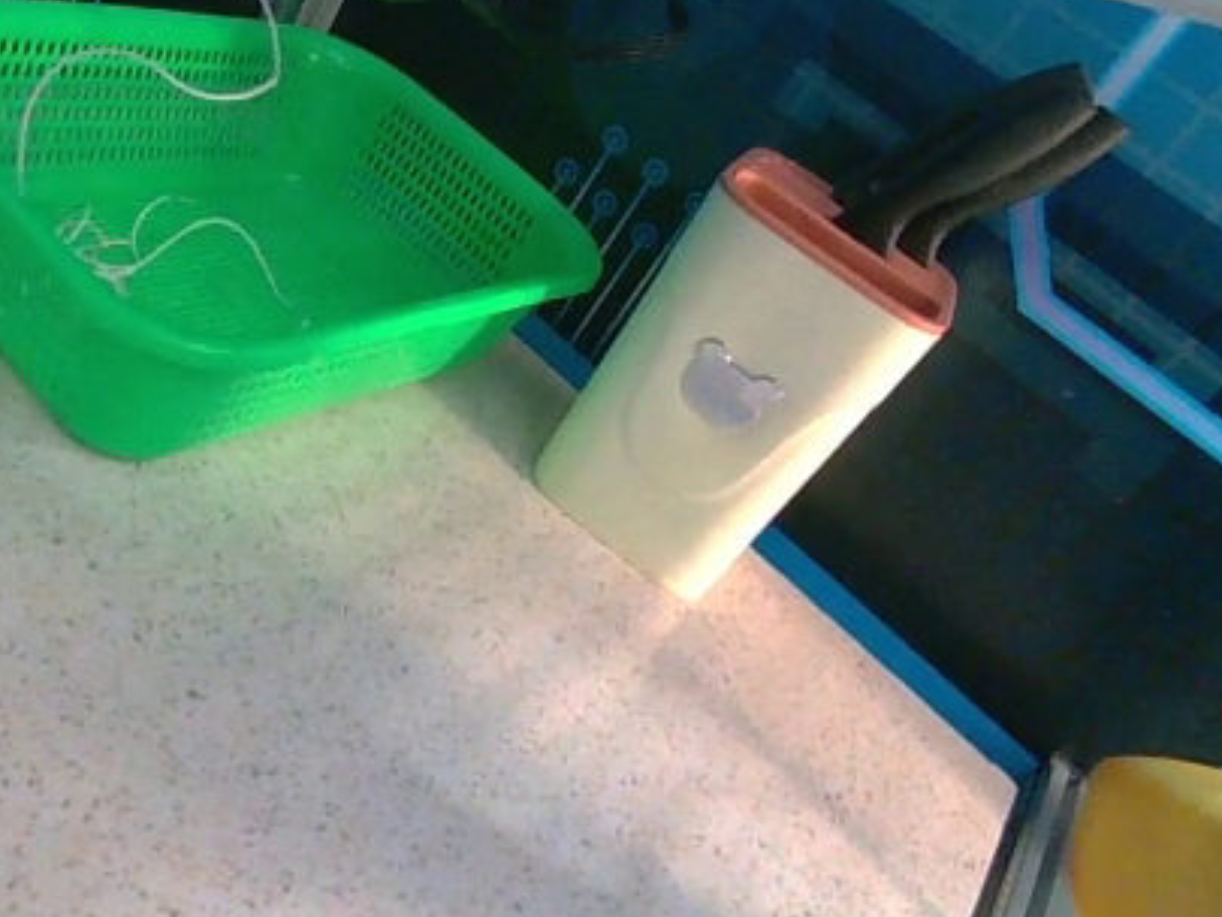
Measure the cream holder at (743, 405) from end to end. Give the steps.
True size ≈ 20.5 cm
Edges: (619, 552), (846, 236)
Apparent size = √((846 - 619)² + (552 - 236)²) = 389 px
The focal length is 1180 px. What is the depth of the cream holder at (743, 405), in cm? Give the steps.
Distance from the camera = focal length · true size / apparent size = 1180 · 20.5 / 389 = 62.2 cm
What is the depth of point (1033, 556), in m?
0.691
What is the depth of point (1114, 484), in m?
0.659
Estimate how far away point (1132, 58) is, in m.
0.617
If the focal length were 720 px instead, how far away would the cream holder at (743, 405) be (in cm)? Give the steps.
Distance from the camera = focal length · true size / apparent size = 720 · 20.5 / 389 = 37.9 cm
